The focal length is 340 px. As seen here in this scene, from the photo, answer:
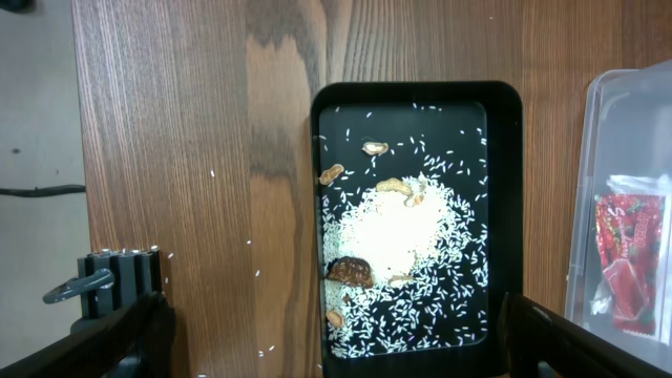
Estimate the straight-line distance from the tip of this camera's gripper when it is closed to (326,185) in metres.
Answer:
0.230

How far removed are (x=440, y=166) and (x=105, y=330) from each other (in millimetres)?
307

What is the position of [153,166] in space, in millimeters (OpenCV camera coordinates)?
(-165, -21, 307)

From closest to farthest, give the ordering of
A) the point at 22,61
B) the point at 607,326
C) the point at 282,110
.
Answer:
the point at 282,110 → the point at 607,326 → the point at 22,61

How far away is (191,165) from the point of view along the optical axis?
311mm

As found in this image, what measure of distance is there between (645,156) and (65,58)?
1.374m

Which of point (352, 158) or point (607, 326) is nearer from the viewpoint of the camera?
point (352, 158)

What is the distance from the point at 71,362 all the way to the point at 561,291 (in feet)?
1.396

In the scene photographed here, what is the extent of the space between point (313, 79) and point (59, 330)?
1262 millimetres

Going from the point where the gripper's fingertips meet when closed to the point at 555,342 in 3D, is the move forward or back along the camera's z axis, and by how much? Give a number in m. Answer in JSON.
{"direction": "back", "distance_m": 0.025}

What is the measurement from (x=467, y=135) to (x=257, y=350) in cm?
29.3

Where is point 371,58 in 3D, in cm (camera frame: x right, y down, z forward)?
(3.3, -12.5, 32.3)

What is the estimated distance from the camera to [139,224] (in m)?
0.309

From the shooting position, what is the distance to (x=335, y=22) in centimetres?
31.7

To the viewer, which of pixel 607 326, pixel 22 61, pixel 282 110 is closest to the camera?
pixel 282 110

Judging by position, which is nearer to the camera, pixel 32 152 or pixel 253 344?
pixel 253 344

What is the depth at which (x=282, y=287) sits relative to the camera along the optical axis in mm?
327

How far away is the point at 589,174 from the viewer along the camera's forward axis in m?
0.350

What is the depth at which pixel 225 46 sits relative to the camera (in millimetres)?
308

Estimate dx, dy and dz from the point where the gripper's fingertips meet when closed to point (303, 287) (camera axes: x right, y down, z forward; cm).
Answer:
(-3.0, 6.0, 23.4)

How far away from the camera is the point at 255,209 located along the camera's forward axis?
320mm

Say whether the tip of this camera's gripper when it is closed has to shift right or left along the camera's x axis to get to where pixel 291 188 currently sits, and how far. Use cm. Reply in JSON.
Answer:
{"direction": "left", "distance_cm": 4.2}

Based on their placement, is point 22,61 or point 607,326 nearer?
point 607,326

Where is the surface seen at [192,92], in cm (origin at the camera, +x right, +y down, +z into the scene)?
(-13.0, -8.8, 30.7)

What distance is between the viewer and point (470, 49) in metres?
0.334

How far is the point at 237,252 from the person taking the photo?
32.0 centimetres

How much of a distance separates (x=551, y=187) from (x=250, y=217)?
309 millimetres
